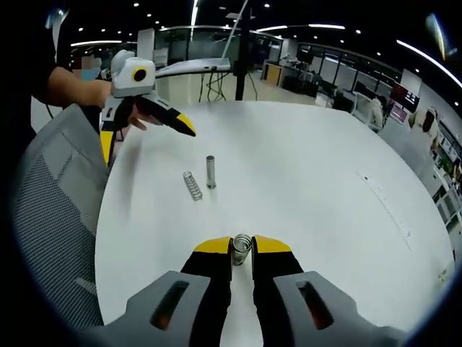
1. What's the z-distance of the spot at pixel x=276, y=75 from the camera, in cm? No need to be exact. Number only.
420
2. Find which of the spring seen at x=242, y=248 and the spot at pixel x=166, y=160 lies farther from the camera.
spot at pixel x=166, y=160
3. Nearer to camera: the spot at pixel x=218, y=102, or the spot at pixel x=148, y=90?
spot at pixel x=148, y=90
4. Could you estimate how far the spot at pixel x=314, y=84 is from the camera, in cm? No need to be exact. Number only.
400
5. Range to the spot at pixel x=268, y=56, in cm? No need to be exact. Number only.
436
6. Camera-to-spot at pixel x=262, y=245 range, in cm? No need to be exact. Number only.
9
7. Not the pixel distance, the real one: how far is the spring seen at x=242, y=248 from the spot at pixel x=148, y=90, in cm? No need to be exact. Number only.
27
